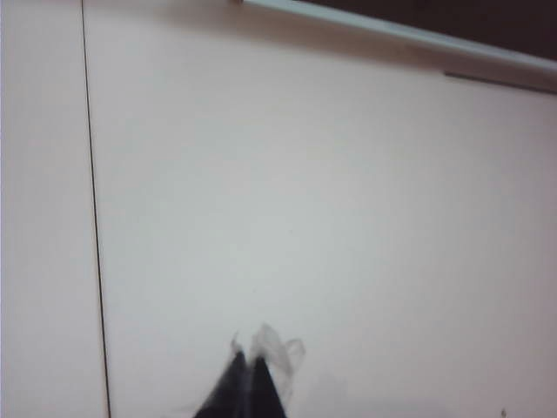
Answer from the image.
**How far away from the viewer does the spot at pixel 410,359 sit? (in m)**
Maybe 0.233 m.

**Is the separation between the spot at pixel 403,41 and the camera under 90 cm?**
Yes

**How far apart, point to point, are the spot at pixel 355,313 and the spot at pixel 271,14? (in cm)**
Roughly 49.0 cm in a straight line.

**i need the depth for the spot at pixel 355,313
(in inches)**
It's about 9.6 in away.

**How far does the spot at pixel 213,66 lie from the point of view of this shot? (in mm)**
The depth is 412 mm.

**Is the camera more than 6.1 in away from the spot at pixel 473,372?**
Yes

